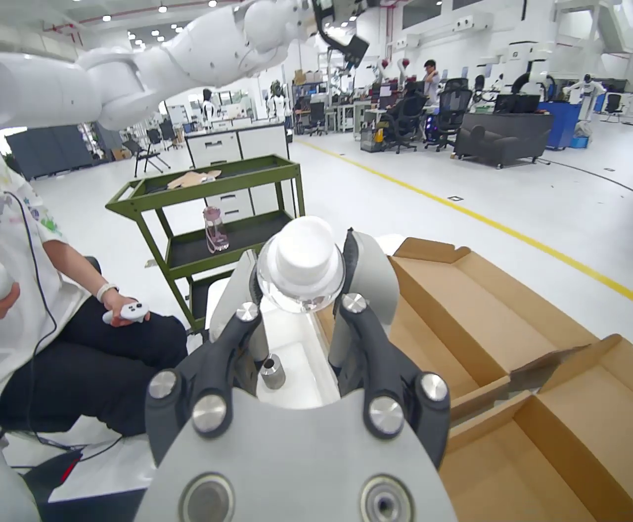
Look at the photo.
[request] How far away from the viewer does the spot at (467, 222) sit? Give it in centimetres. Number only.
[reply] 183.7
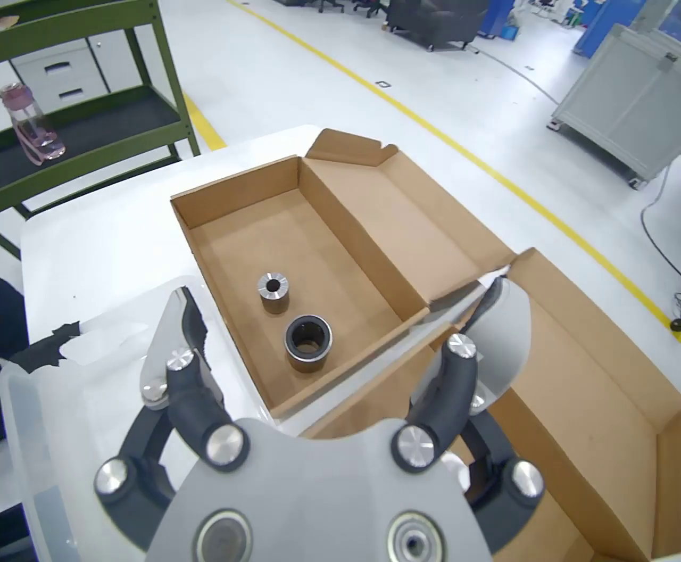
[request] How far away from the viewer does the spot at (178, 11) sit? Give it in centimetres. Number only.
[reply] 269.6
